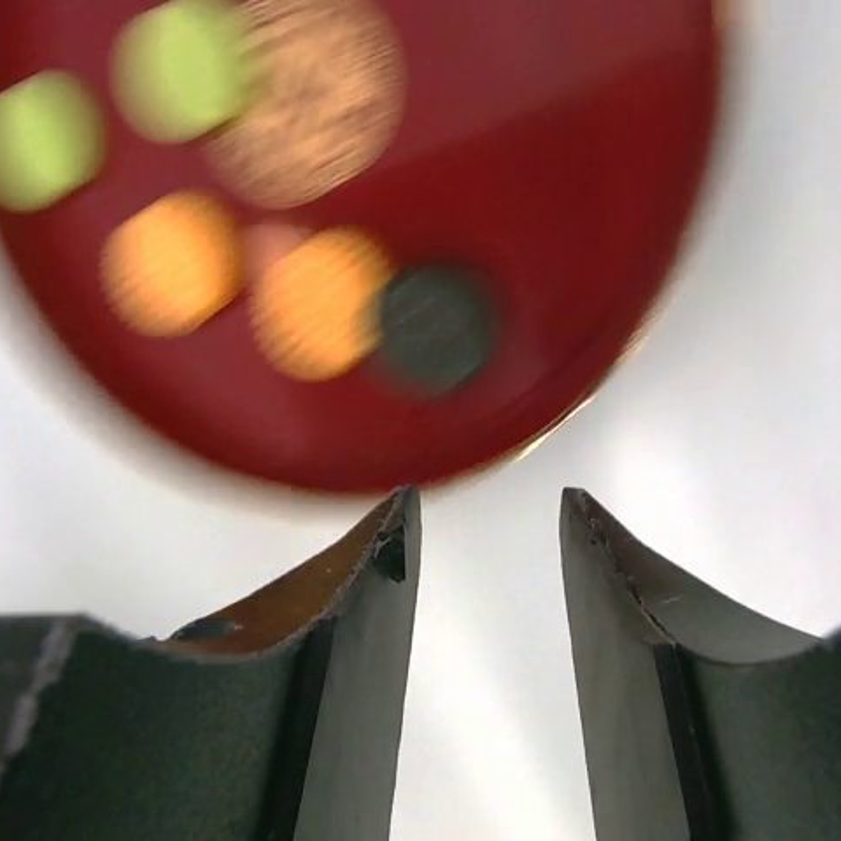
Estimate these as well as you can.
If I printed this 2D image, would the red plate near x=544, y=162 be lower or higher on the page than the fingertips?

Higher.

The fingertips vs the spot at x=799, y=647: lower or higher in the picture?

Higher.

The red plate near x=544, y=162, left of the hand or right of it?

Right.

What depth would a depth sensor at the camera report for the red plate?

22.6cm.

